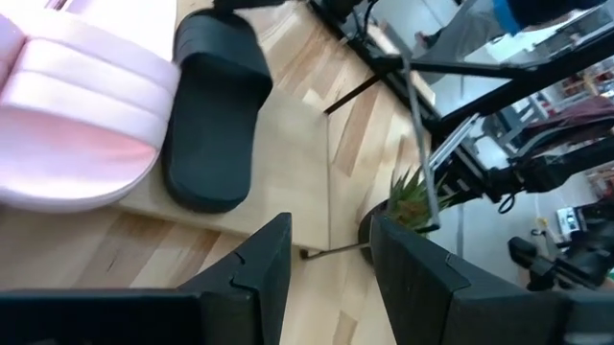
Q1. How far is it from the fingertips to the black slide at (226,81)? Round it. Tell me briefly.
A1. Looks like 23 cm.

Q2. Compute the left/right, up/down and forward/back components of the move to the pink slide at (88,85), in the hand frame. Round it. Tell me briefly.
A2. Looks like 16 cm left, 4 cm up and 12 cm forward.

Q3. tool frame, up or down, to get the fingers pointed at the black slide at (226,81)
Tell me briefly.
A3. Move the gripper up.

